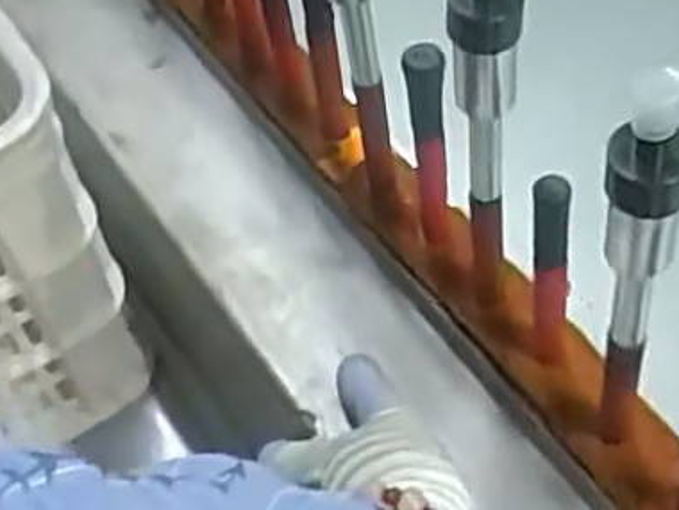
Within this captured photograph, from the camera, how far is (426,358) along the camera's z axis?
0.635 meters

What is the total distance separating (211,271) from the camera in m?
0.670

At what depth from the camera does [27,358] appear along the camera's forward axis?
0.739 m

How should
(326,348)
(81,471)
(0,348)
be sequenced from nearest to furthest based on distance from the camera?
(81,471)
(326,348)
(0,348)

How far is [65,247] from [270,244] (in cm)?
11.9

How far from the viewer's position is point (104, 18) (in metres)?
0.823

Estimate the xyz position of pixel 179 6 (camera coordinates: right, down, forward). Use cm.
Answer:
(-11.0, -17.1, 79.4)

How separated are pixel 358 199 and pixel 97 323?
0.198m

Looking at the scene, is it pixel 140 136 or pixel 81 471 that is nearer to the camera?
pixel 81 471

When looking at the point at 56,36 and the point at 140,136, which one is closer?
the point at 140,136

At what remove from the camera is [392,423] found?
1.869ft

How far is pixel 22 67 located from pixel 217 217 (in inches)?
5.58

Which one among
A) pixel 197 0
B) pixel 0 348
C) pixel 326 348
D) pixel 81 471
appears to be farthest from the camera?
pixel 197 0

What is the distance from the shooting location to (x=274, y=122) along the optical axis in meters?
0.726

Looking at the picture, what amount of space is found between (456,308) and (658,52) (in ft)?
1.907

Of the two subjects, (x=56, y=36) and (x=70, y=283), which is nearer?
(x=70, y=283)

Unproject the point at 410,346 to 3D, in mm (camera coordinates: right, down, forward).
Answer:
(40, 51, 641)

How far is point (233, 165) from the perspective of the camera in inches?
28.32

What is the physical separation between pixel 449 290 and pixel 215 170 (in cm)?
18.0

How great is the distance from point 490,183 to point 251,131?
0.241 m

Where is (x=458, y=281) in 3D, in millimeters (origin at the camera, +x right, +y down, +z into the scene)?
(64, 14, 619)

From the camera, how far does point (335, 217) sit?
694mm

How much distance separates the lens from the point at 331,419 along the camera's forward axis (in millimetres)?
623
